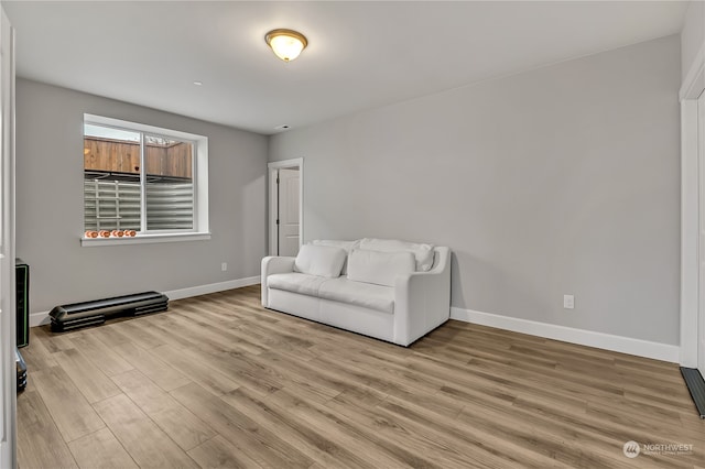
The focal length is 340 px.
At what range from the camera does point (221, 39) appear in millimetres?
2646

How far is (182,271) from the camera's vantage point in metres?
4.75

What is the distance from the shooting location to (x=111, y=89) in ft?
12.1

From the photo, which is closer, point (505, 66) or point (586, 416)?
point (586, 416)

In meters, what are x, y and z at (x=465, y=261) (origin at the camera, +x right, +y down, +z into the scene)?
(1.21, 0.29, 3.68)

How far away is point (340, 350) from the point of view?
9.59 feet

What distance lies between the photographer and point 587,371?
98.0 inches

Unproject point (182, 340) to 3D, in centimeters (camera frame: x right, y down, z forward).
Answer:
(-156, 97, 313)

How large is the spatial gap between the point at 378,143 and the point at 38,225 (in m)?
3.81

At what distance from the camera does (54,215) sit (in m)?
3.64

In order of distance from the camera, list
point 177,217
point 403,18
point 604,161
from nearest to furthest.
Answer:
point 403,18
point 604,161
point 177,217

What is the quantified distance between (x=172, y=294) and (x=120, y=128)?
7.28 ft

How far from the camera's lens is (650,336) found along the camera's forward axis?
8.94 ft

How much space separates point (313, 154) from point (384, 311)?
2902 millimetres

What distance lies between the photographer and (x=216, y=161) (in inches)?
201

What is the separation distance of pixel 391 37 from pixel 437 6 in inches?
18.8

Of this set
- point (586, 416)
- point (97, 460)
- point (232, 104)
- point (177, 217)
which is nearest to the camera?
point (97, 460)

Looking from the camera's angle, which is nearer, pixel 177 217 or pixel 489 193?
pixel 489 193

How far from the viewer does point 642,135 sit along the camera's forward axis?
2.73 metres

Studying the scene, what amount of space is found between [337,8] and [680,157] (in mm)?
2735

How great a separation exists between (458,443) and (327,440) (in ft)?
2.15

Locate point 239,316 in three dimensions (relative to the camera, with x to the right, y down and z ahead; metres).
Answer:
(-1.28, 0.93, 3.90)

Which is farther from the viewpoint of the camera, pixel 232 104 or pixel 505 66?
pixel 232 104
